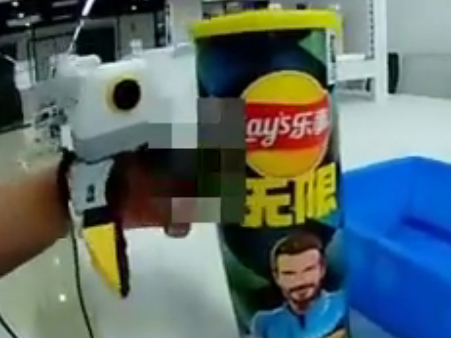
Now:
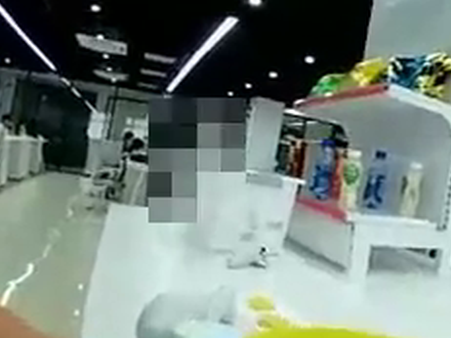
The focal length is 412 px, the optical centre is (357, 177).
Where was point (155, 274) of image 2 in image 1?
hidden
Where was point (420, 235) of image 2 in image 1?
[351, 68]
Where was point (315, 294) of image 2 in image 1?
hidden
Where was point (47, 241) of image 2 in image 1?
hidden
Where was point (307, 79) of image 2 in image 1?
out of view
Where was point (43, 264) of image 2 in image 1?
hidden
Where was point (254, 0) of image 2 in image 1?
out of view
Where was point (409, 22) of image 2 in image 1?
out of view
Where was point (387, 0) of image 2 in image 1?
out of view
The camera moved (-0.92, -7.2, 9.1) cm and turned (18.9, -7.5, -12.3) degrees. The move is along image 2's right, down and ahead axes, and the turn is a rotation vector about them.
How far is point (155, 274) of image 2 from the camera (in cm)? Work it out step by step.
In image 1: hidden, so can't triangulate
Depth by eye ≈ 76.0 cm
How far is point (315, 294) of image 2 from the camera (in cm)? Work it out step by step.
In image 1: hidden, so can't triangulate
Depth by eye ≈ 85.8 cm
